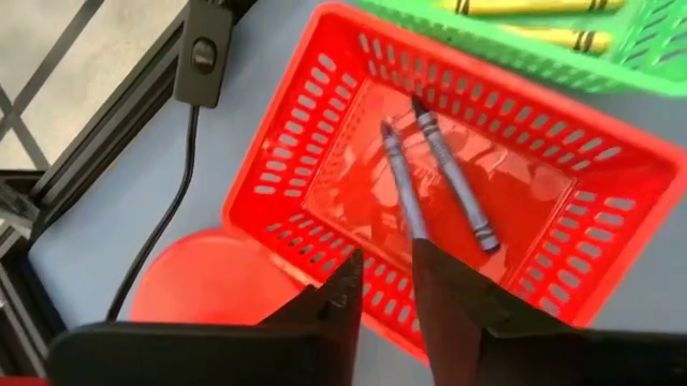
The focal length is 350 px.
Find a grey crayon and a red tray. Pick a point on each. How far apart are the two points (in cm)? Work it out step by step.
Grey crayon: at (425, 117), depth: about 18.4 cm
Red tray: at (578, 180), depth: about 16.8 cm
Gap across the image: about 7.9 cm
Depth gap = 18.4 - 16.8 = 1.6 cm
Distance = sqrt(gap across the image^2 + depth gap^2) = sqrt(7.9^2 + 1.6^2) = 8.1 cm
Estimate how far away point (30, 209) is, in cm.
25.5
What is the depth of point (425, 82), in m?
0.164
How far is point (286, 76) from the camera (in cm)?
15.5
